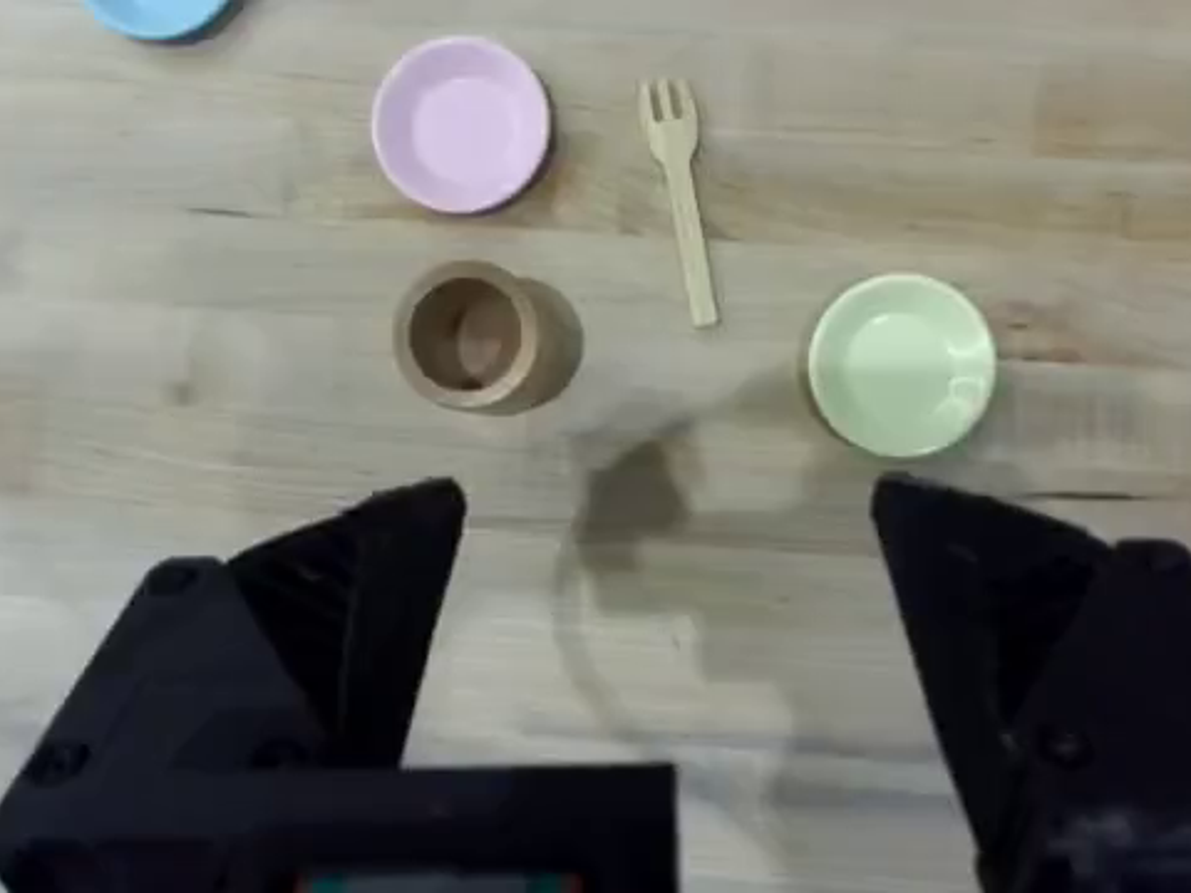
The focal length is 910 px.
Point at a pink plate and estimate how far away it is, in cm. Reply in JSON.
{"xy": [460, 100], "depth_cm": 40.5}
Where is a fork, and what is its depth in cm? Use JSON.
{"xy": [668, 112], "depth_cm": 40.4}
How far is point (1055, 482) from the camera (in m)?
0.397
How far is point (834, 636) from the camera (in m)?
0.399
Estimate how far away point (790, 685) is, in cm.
40.0
